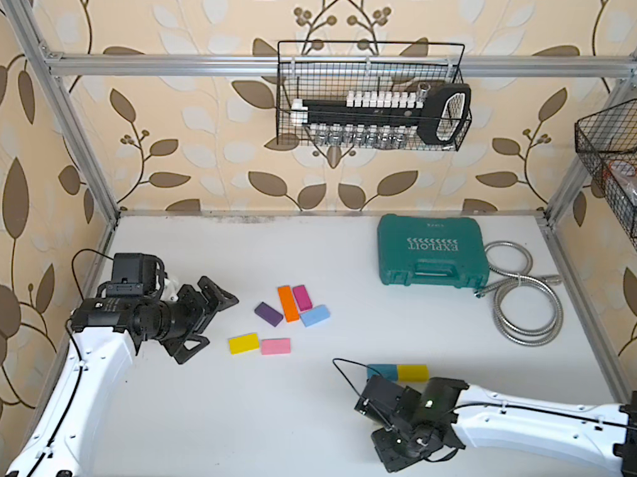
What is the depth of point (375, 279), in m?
1.09
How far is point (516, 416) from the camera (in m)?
0.53
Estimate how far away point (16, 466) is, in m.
0.42
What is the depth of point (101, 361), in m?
0.51
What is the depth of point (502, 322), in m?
1.00
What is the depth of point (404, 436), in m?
0.67
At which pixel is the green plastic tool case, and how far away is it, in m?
(412, 249), 1.086 m
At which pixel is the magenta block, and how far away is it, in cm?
(304, 302), 104.8 cm
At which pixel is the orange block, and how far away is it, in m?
(285, 292), 1.066 m
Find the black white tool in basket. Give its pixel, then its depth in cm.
(364, 119), 86.0 cm
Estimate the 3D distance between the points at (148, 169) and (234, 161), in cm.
22.2
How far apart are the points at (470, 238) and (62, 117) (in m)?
0.98
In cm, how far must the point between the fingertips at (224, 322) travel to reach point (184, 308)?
10.7
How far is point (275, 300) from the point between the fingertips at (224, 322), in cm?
25.9
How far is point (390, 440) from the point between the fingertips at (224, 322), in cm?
33.7
